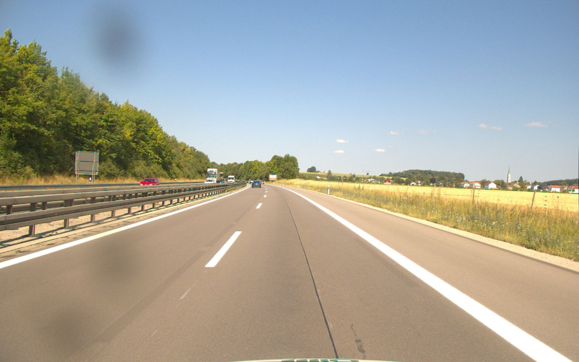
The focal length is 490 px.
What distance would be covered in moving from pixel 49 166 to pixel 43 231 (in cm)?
4641

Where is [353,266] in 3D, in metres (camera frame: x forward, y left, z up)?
(8.60, -1.05, -1.49)

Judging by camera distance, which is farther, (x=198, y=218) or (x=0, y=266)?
(x=198, y=218)

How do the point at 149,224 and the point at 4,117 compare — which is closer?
the point at 149,224

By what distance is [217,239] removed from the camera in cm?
1217

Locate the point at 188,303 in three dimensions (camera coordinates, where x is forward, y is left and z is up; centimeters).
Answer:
(595, 130, -147)

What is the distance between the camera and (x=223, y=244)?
1135 centimetres

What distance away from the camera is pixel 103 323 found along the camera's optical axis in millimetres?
5115

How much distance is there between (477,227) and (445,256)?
704cm

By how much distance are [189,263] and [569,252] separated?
8.17 metres

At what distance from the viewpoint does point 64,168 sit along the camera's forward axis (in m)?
57.5

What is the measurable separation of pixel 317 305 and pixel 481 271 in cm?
365

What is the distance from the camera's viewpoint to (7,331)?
15.7ft

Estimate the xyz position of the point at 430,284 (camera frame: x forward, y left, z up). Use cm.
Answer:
(719, -201, -149)

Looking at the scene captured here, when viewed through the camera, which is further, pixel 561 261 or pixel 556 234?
pixel 556 234

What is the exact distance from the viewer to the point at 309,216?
20136 millimetres

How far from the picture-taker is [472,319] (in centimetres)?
542

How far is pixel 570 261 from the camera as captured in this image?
9.55 metres

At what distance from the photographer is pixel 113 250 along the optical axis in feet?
33.8

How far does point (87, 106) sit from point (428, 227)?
204 ft

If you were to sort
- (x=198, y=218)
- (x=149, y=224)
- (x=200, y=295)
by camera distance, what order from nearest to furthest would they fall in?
(x=200, y=295) → (x=149, y=224) → (x=198, y=218)

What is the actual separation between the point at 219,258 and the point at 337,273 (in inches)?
102

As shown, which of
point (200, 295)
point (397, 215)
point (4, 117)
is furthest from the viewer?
point (4, 117)
